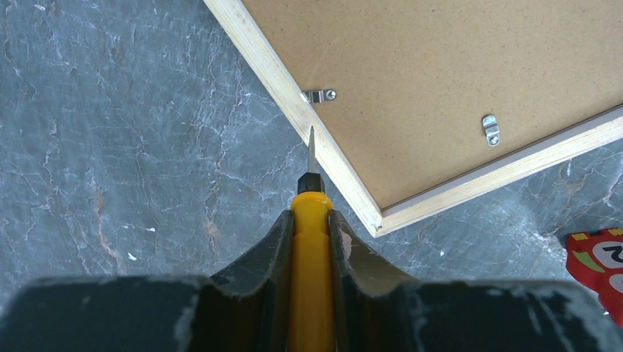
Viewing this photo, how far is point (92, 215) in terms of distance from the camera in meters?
0.283

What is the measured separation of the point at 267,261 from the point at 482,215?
21.7cm

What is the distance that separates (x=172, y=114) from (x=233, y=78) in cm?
5.5

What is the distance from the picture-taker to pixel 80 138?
0.243 metres

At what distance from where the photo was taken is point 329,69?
0.630 ft

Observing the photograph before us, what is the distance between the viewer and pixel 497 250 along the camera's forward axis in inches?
10.45

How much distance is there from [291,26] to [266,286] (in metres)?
0.159

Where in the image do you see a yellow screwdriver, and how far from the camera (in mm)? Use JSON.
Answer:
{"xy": [311, 249], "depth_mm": 116}

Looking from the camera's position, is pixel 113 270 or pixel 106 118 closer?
pixel 106 118

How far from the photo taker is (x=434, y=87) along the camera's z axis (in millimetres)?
192

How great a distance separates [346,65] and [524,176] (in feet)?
0.449

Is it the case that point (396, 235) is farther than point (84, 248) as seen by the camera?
No

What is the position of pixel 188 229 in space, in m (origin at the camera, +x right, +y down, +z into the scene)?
(-0.114, 0.047, 0.282)

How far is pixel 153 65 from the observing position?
210 mm

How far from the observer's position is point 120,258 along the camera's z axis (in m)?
0.309

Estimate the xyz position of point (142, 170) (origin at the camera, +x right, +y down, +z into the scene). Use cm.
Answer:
(-13.9, -0.5, 25.3)

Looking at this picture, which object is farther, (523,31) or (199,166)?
(199,166)

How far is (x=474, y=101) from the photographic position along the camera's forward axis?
19.4 cm
